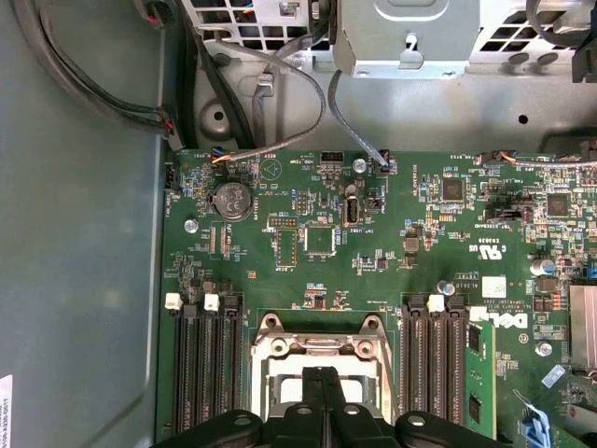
required jaw opening for the coin battery:
2 centimeters
the green motherboard distance from lens:
21 centimeters
